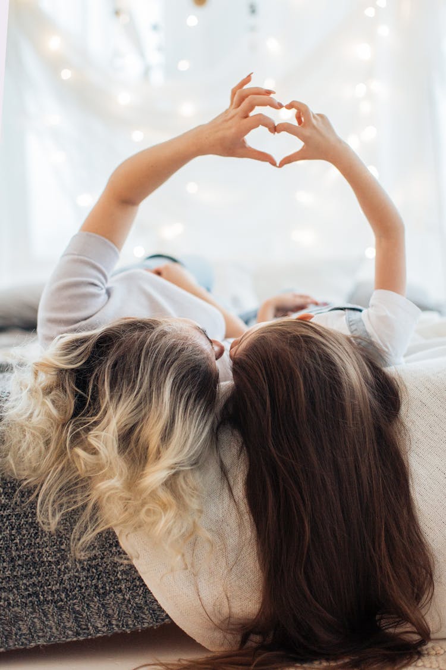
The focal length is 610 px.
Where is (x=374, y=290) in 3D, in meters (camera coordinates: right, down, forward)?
(0.27, -0.08, 1.06)

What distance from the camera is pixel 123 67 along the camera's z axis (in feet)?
7.96

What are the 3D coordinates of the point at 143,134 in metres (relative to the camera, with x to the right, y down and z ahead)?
(-0.33, -0.83, 2.49)

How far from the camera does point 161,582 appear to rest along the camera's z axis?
68 centimetres

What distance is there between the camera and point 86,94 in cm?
244

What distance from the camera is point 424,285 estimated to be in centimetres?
247

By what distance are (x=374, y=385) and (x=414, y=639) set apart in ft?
0.96

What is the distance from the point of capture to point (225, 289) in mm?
1941

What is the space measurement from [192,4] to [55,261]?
1.16 m

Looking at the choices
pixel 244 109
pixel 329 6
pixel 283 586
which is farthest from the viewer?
pixel 329 6

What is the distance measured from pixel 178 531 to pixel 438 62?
227 cm

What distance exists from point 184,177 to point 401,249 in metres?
1.67

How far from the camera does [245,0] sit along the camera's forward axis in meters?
2.35

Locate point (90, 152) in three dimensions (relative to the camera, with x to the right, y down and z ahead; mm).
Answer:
(-542, -748, 2480)

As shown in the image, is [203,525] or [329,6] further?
[329,6]

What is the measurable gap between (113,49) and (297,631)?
233 cm

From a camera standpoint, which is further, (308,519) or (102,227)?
(102,227)

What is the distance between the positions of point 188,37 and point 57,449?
7.02 ft

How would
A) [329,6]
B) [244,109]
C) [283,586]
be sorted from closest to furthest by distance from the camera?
1. [283,586]
2. [244,109]
3. [329,6]

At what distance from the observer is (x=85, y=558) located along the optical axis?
694 millimetres

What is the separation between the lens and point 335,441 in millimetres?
703

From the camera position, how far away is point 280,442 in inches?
27.5

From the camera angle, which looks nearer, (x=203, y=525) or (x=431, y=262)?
(x=203, y=525)
